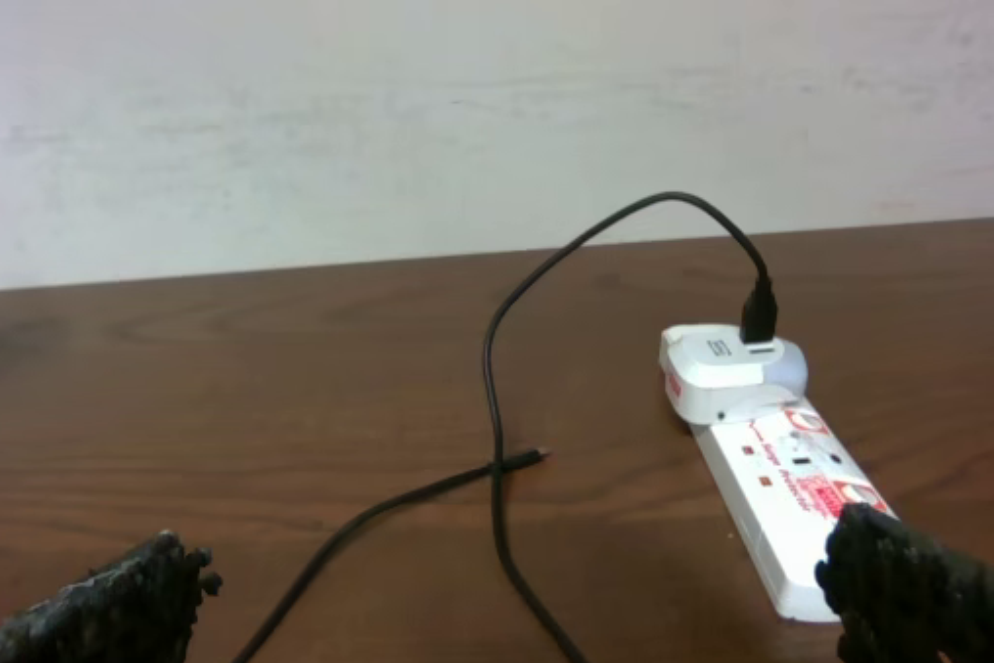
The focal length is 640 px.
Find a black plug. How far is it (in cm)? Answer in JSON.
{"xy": [758, 325], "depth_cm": 33.7}
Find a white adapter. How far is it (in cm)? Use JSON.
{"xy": [789, 478], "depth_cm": 29.4}
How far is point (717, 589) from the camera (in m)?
0.274
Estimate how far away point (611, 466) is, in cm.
34.7
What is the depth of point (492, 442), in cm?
37.3
